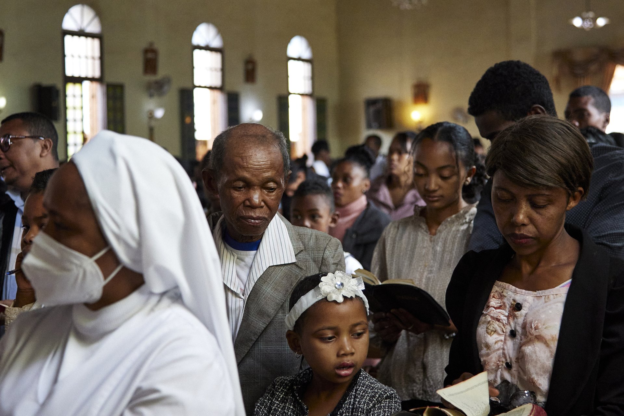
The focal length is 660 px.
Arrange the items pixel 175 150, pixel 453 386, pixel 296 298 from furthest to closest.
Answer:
pixel 175 150
pixel 296 298
pixel 453 386

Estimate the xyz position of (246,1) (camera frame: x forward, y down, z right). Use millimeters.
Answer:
(17438, -5455, -1741)

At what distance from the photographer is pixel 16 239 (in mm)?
3711

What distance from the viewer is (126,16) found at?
49.2 feet

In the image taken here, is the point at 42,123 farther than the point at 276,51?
No

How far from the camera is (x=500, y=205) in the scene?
218 cm

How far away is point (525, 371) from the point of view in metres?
2.11

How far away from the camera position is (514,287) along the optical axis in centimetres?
220

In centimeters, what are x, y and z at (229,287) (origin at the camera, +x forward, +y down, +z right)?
(242, 29, -30)

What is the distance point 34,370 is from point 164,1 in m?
15.3

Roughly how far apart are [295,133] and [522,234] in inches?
683

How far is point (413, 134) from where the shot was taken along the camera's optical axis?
7988 mm

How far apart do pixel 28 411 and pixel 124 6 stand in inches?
582

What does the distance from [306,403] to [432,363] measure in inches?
33.3

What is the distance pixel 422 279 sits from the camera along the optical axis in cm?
321

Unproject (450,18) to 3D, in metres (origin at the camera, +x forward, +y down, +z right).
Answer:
(17.98, -5.17, 3.79)

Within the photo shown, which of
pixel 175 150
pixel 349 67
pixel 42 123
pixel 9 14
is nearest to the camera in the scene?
pixel 42 123

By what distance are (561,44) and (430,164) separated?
563 inches

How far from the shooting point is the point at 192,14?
1628cm

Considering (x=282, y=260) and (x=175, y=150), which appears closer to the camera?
(x=282, y=260)

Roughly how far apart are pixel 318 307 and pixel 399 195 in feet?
15.2

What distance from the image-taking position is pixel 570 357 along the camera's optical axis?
1.98m

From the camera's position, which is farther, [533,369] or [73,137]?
[73,137]
